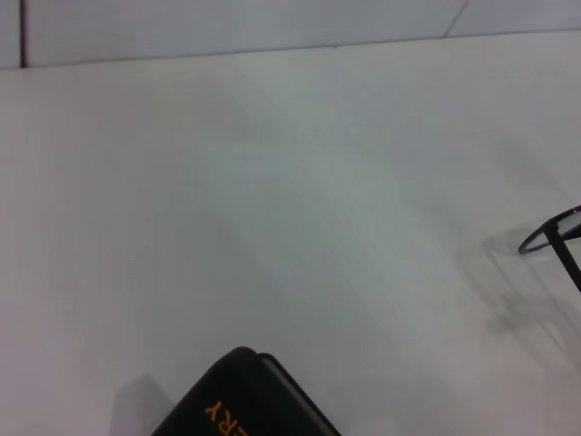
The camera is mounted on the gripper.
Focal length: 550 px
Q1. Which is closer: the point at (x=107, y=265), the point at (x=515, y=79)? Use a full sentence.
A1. In this photo, of the point at (x=107, y=265) and the point at (x=515, y=79), the one closer to the camera is the point at (x=107, y=265).

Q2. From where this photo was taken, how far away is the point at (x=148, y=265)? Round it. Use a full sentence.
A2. The z-distance from the camera to the point at (x=148, y=265) is 30cm.

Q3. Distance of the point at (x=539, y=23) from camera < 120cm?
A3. yep

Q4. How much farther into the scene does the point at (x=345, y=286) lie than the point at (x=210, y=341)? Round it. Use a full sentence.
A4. Depth-wise, the point at (x=345, y=286) exceeds the point at (x=210, y=341) by 5cm.

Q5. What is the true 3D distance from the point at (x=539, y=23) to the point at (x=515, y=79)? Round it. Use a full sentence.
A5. Going straight from the point at (x=539, y=23) to the point at (x=515, y=79) covers 12cm.

